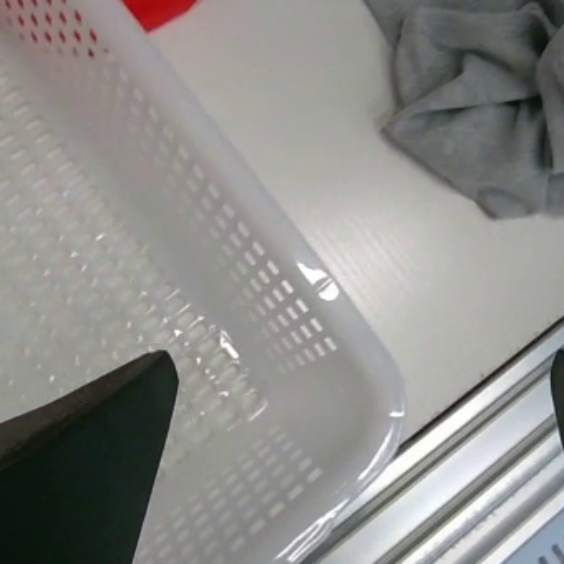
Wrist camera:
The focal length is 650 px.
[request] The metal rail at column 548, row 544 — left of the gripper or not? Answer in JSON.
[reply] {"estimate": false}
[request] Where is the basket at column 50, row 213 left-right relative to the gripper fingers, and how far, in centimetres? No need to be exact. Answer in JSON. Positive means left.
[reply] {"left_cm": 17}
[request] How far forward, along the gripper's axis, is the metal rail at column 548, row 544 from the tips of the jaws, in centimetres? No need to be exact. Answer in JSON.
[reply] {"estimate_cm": 5}
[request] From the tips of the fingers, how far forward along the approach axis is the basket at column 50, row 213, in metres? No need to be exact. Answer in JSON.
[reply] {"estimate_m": 0.17}
